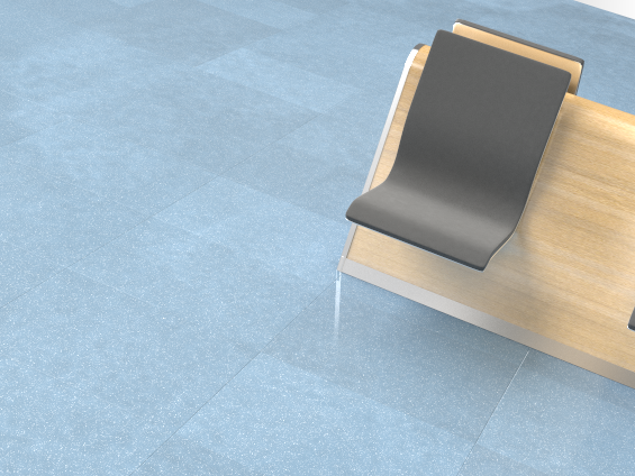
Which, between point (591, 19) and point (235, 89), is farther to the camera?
point (591, 19)

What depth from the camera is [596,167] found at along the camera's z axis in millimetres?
3348

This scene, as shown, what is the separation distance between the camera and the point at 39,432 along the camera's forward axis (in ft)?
8.80

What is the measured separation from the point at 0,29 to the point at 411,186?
2686 mm

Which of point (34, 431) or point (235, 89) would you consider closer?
point (34, 431)

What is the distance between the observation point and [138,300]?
330 centimetres

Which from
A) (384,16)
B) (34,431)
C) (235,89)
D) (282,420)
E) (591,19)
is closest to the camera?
(34,431)

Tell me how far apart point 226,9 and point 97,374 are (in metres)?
3.72

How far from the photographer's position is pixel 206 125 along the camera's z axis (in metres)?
4.64

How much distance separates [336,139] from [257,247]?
1.18 metres

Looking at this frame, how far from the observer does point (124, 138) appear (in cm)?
436

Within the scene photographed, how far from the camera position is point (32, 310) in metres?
3.16

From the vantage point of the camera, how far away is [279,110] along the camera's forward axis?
16.2 feet

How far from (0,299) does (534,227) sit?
1768 mm

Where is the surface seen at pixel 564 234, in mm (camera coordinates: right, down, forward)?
(853, -15, 3396)

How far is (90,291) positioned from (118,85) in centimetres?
180

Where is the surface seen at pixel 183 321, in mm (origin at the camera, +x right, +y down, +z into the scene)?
(-428, 270, 3240)

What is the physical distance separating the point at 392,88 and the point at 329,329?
2.50 metres

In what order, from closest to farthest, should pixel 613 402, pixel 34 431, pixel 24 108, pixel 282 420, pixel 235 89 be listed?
pixel 34 431, pixel 282 420, pixel 613 402, pixel 24 108, pixel 235 89

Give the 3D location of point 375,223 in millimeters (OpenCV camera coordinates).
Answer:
(189, -45, 3223)

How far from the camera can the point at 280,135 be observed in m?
4.69

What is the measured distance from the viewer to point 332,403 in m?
2.99

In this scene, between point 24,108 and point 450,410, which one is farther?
point 24,108
